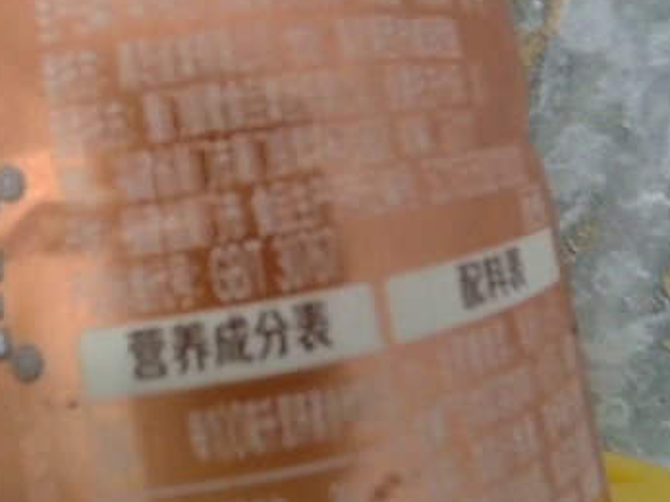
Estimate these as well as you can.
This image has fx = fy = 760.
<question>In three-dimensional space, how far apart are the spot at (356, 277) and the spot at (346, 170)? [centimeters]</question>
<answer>0.7 centimeters</answer>
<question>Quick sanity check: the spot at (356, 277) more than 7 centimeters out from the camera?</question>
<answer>no</answer>
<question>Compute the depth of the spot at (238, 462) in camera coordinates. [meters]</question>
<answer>0.044 meters</answer>
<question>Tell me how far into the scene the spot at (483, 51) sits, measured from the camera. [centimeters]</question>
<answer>5.9 centimeters</answer>
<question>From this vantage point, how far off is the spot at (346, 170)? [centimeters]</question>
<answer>4.8 centimeters</answer>
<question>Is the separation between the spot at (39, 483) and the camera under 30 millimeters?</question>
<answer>no</answer>
